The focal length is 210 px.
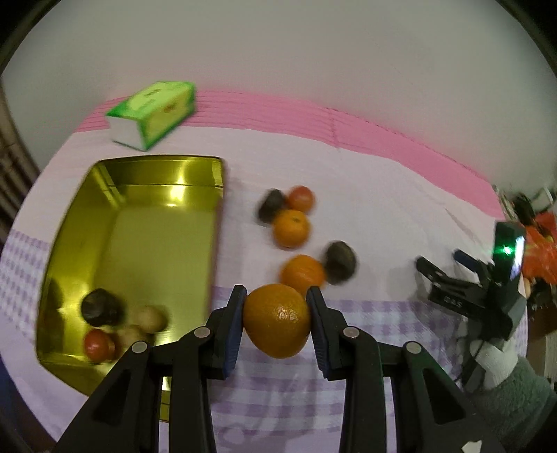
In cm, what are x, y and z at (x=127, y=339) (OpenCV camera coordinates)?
(-12.3, 8.4, 13.0)

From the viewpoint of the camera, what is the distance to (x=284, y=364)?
16.3 cm

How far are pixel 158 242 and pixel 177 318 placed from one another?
8.0 cm

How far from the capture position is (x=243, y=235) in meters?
0.219

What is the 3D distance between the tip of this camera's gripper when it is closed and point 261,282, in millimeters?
70

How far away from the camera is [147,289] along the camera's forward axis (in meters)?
0.173

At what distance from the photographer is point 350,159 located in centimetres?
31.1

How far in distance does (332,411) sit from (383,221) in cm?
23.2

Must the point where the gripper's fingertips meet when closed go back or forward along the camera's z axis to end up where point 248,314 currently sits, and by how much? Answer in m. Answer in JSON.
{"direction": "back", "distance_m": 0.033}

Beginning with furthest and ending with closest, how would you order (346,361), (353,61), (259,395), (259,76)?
(259,76) > (353,61) > (259,395) > (346,361)

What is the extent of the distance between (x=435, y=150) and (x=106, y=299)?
69.0cm

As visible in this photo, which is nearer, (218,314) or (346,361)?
(346,361)

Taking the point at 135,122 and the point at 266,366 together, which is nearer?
the point at 266,366

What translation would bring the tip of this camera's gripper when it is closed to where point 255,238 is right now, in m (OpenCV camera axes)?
(-0.023, -0.034, 0.089)

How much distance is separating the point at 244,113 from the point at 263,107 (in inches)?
1.75

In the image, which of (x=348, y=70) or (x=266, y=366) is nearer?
(x=266, y=366)

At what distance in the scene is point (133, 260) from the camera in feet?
0.599

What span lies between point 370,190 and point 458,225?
0.203m

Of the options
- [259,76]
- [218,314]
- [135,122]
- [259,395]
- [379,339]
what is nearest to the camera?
[218,314]

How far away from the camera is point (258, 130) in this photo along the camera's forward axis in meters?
0.312

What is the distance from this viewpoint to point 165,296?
6.86 inches

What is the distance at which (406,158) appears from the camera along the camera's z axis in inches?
13.88

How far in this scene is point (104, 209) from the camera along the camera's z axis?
0.200m

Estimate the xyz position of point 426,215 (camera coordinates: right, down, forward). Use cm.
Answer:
(24.0, -3.5, 28.2)

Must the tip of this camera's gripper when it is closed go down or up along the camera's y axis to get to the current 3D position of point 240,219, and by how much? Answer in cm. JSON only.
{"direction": "up", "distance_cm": 5.4}

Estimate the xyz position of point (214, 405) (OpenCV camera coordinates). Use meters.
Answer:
(-0.053, 0.142, 0.135)

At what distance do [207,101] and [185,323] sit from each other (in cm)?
39.2
